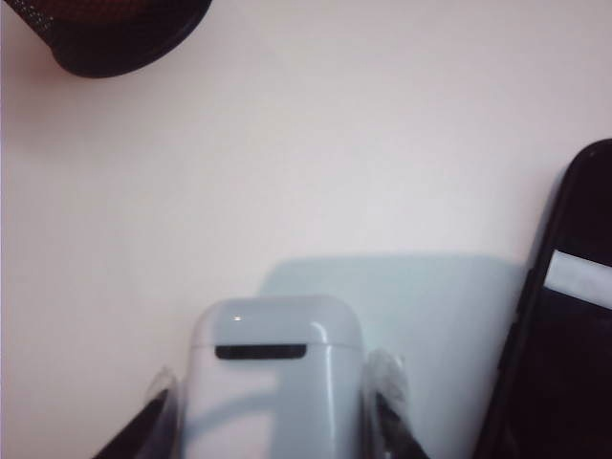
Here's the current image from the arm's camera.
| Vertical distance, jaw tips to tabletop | 2 cm |
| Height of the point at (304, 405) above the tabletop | 2 cm |
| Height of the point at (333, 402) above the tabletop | 2 cm |
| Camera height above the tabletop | 12 cm |
